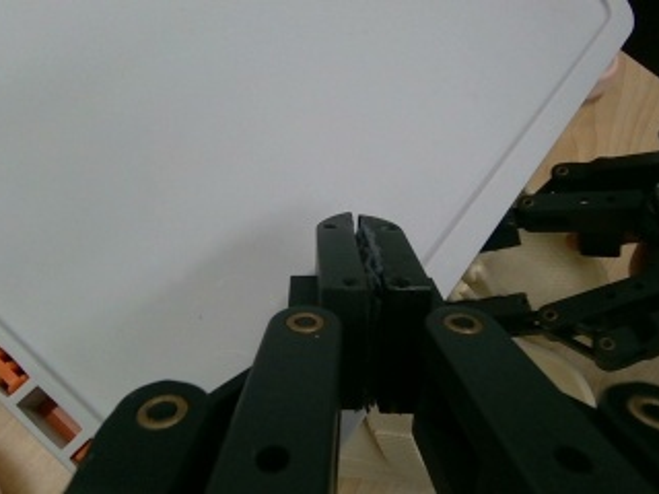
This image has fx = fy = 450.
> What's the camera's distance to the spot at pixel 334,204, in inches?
Roughly 5.3 inches from the viewpoint.
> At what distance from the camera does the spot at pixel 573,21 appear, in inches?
Close to 7.3 inches.
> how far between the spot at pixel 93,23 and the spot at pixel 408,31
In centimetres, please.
About 10.7 centimetres, straight-line.
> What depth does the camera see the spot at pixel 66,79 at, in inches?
4.9 inches or so.
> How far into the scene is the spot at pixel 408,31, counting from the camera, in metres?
Around 0.164 metres.
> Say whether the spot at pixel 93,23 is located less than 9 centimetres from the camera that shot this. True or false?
False.
